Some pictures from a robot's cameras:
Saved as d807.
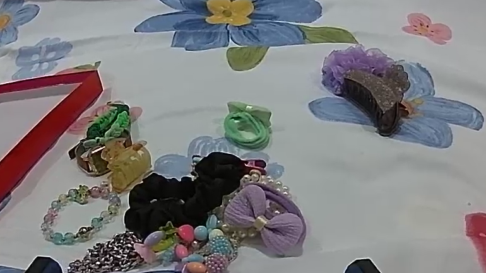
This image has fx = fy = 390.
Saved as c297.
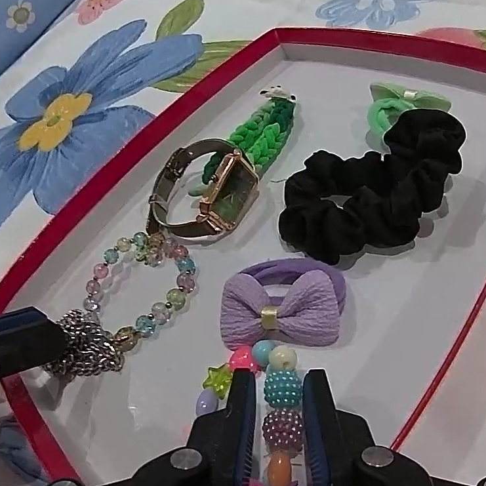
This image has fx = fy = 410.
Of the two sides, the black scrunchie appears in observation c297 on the right.
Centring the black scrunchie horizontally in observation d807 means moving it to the right.
